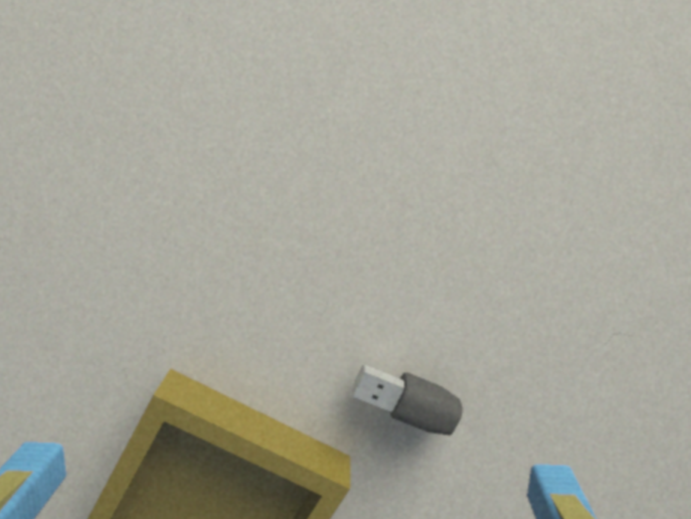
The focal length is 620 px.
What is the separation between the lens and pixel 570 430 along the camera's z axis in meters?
0.180

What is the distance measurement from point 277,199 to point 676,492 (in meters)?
0.151

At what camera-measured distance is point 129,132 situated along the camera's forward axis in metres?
0.159

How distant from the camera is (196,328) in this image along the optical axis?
0.568 ft

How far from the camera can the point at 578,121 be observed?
0.512ft

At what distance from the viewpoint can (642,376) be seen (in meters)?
0.175

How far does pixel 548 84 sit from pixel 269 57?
0.070 meters

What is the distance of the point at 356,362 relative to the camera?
17.5cm

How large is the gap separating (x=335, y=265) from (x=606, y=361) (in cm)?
8.3

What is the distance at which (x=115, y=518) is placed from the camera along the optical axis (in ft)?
0.613

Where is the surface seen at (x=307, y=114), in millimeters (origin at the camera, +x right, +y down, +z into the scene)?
(-10, -37, 157)

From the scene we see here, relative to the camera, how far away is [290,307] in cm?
17.1

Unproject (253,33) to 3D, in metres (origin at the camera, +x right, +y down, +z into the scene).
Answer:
(-0.022, -0.055, 0.152)
